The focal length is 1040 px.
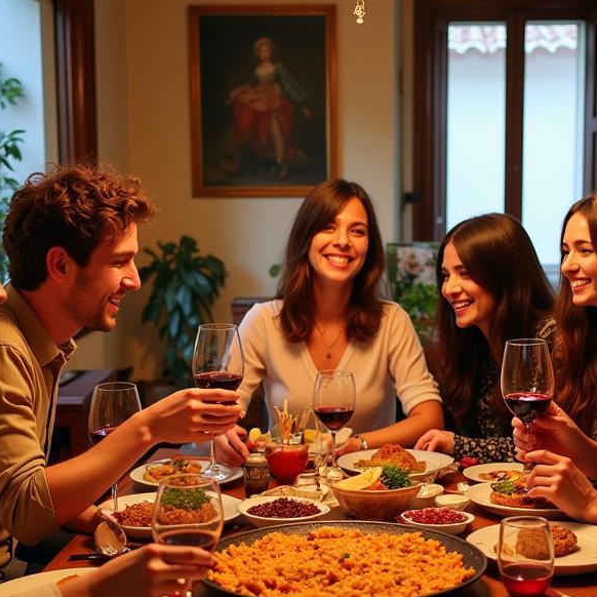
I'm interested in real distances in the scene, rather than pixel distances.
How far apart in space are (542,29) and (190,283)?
3.02 metres

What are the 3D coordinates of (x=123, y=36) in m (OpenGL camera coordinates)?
(-1.06, 1.59, -6.39)

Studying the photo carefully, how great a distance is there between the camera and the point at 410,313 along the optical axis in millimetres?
5348

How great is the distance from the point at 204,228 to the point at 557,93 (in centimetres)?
262

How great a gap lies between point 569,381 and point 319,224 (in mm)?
916

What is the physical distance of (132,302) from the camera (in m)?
6.48

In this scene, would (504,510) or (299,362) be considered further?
(299,362)

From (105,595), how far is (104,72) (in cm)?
504

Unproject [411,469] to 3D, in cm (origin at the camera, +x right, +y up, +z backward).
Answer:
(23, -35, -213)

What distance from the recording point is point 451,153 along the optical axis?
23.2ft

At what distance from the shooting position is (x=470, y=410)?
9.70 ft

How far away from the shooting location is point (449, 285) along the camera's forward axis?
9.53ft

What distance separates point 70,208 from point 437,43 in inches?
210

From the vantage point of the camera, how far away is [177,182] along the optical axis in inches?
256

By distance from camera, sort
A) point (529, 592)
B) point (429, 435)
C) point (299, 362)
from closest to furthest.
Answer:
1. point (529, 592)
2. point (429, 435)
3. point (299, 362)

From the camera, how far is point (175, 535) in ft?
4.13

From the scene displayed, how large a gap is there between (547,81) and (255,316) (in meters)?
4.56

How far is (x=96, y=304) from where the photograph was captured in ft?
6.86

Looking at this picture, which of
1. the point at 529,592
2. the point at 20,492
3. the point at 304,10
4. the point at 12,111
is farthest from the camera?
the point at 304,10

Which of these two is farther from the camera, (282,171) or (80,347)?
(282,171)

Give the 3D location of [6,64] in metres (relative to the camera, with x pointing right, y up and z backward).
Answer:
(-1.45, 1.16, -5.25)

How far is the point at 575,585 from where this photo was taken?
1570mm

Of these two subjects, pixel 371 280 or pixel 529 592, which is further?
pixel 371 280
